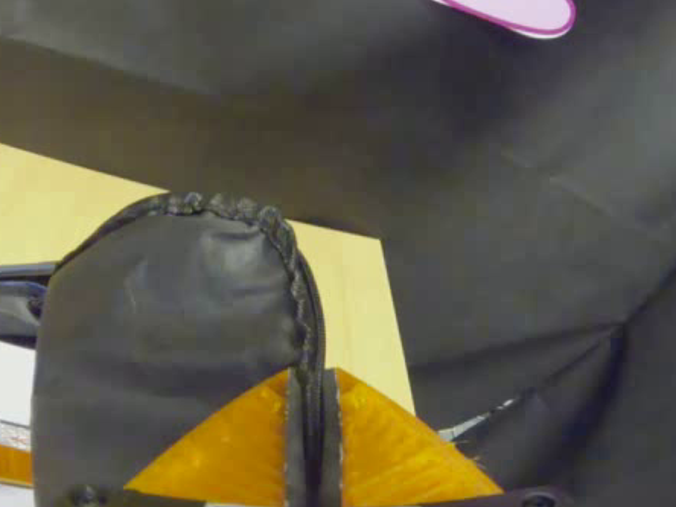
Operator: Does the spot at pixel (64, 405) lie farther from the camera than the spot at pixel (178, 506)? (Y/N)
Robot: Y
Operator: Does the spot at pixel (443, 282) lie farther from the camera than the spot at pixel (55, 389)? (Y/N)
Robot: Y
Operator: Does the spot at pixel (624, 363) lie farther from the camera than the spot at pixel (558, 122)? (Y/N)
Robot: Y
Operator: Tell me the distance between the camera and the spot at pixel (390, 347).
Robot: 0.583 meters
